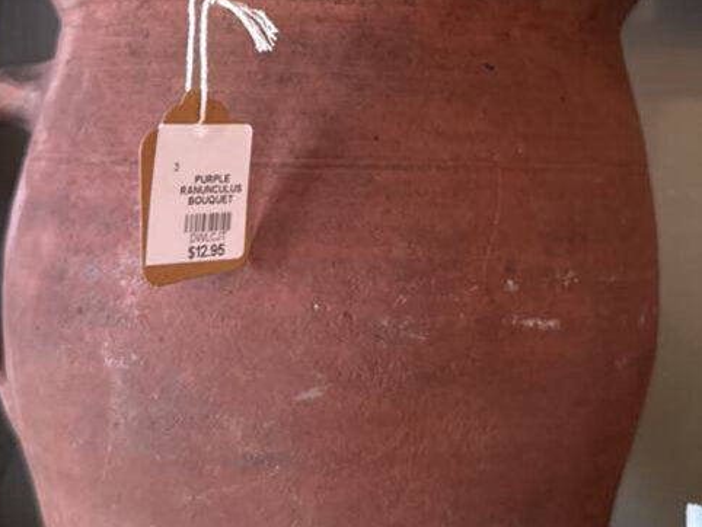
Estimate the physical length of the paper price tag @ (194, 194) from the picture.
Somewhere around 4.8 cm.
distance from camera to the paper price tag @ (194, 194)?
I'd estimate 59.9 cm.
Is the width of the paper price tag @ (194, 194) above 1 cm?
yes
